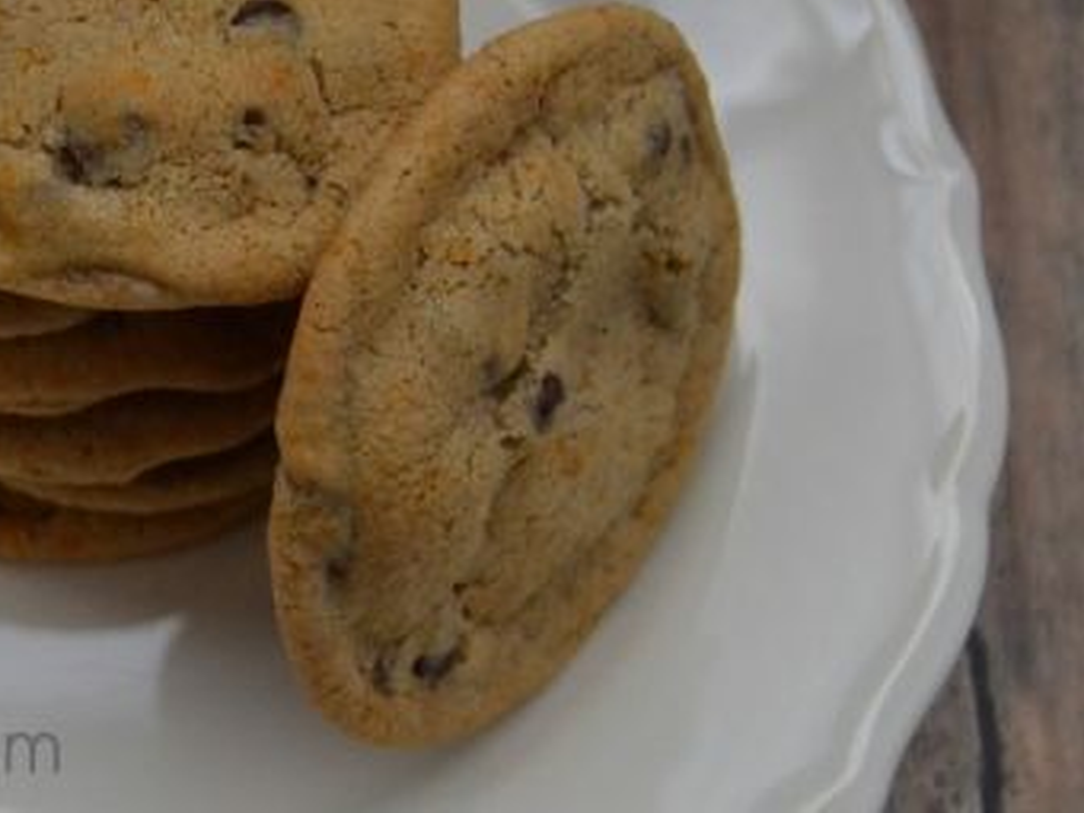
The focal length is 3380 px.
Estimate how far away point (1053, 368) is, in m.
0.46
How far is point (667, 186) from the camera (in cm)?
40.5
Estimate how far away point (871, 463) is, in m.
0.42
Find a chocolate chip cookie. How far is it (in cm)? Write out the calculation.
Location: (505, 377)
Edges: (371, 734), (632, 14)
Span in pixels = √((632 - 371)² + (734 - 14)²) = 766 px
Actual span ≈ 8.8 cm
Depth = focal length · actual span / span in pixels = 3380 · 8.8 / 766 = 38.8 cm
